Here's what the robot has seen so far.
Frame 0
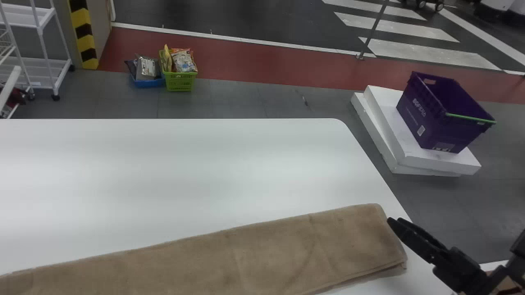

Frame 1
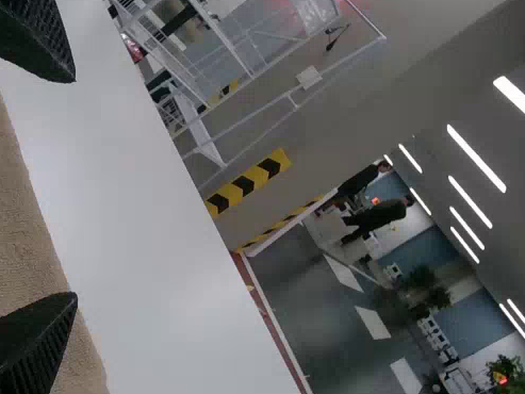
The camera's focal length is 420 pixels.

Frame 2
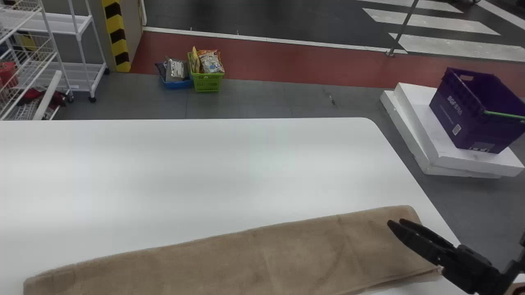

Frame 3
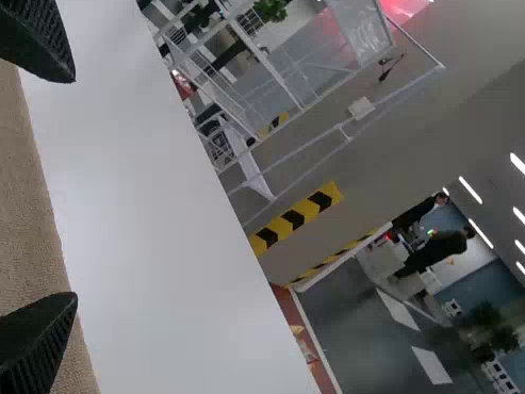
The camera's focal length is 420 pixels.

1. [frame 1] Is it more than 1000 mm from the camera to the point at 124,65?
No
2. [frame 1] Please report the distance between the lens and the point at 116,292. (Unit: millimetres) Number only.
358
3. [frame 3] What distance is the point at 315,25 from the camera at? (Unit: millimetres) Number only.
2871
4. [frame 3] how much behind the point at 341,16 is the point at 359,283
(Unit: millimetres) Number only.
3975
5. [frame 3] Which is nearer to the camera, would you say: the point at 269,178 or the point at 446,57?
point at 446,57
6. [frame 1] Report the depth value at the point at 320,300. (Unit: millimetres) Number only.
4813
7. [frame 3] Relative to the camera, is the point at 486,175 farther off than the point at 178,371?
Yes
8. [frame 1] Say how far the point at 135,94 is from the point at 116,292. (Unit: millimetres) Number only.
453
